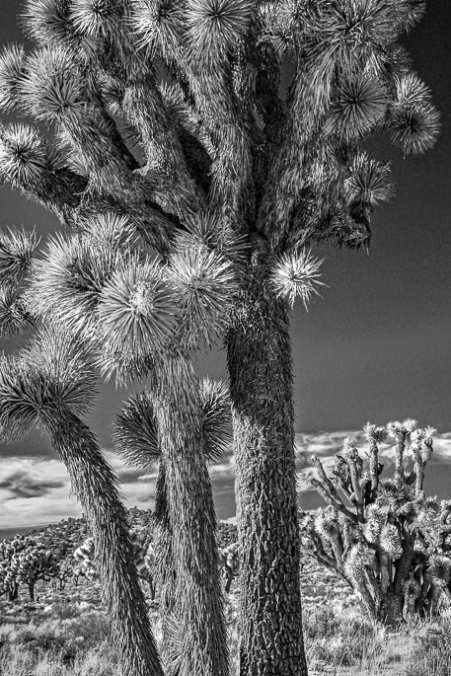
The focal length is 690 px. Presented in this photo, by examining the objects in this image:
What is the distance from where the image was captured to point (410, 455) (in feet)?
47.2

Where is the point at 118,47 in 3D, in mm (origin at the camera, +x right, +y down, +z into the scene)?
(-1101, -2998, 7177)

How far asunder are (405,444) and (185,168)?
930 centimetres

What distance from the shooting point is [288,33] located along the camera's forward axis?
709cm

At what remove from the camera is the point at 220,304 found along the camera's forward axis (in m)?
6.34

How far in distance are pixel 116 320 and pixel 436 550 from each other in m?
10.9

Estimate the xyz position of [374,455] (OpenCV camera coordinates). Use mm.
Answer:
(3112, 2452, 14465)

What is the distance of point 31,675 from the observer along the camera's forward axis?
11.6m

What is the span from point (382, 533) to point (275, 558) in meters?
7.53

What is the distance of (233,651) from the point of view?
12042mm

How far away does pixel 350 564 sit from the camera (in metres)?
13.4

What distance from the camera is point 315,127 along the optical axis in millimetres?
6956

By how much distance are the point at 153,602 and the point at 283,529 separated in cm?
1936

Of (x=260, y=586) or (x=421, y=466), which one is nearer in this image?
(x=260, y=586)

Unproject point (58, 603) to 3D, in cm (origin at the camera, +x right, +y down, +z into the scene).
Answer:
(-695, 1107, 2915)

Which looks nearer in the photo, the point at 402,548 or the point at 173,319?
the point at 173,319

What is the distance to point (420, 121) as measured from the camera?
344 inches

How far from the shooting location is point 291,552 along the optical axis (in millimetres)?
6761

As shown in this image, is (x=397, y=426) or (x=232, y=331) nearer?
(x=232, y=331)

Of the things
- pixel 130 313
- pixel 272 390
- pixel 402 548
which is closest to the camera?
pixel 130 313

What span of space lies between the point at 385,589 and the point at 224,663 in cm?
855

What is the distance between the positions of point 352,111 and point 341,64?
18.2 inches

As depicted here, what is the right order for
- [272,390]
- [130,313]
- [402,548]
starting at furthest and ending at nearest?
1. [402,548]
2. [272,390]
3. [130,313]
